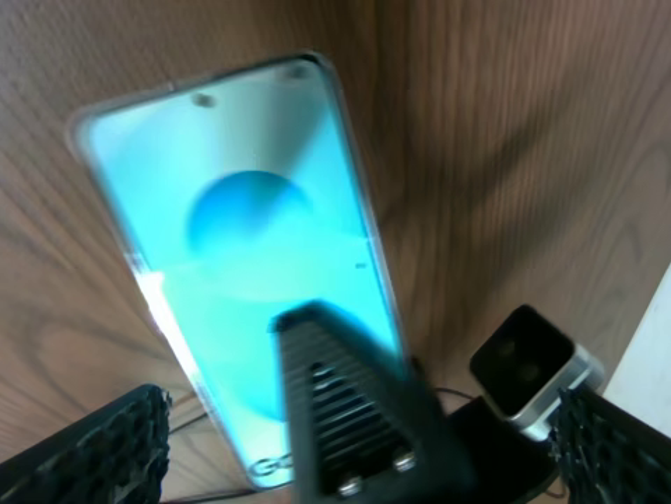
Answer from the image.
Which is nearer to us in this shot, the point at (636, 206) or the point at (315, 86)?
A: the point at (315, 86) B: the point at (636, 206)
A
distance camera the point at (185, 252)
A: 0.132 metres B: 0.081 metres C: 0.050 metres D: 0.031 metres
A
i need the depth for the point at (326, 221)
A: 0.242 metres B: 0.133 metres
B
